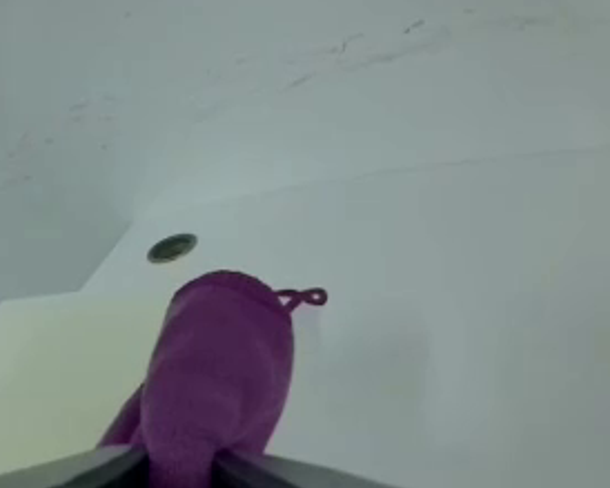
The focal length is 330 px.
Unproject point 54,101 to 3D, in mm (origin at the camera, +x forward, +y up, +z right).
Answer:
(399, 236, -357)

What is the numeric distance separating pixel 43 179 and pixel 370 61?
1.756ft

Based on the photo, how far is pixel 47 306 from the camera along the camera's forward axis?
215mm

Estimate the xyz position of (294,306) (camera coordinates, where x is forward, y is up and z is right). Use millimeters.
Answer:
(280, -51, -7)

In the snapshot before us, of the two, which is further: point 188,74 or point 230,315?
point 188,74

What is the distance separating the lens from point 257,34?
0.39 metres

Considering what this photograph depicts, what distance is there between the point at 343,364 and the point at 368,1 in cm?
39.7

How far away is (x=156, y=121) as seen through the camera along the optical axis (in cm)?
43.3

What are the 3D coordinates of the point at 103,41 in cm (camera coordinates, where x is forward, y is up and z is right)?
(37.0, 28.9, -24.6)

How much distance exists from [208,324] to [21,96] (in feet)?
1.82

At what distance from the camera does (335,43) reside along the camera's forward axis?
40.2 cm

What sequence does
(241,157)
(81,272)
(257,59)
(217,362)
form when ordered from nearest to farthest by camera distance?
(217,362) < (257,59) < (241,157) < (81,272)

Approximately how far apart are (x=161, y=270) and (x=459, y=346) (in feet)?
1.00

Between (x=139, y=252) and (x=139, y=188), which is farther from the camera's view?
(x=139, y=188)

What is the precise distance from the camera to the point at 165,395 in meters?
0.09

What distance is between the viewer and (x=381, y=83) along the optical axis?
1.407ft

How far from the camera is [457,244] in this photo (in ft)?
1.07

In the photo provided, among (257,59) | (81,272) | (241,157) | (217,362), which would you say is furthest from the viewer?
(81,272)

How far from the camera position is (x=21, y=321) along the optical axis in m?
0.20

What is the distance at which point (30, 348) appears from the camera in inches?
6.88

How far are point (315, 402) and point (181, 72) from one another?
1.364ft

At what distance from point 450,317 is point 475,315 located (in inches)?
0.73

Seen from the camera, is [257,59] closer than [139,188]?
Yes
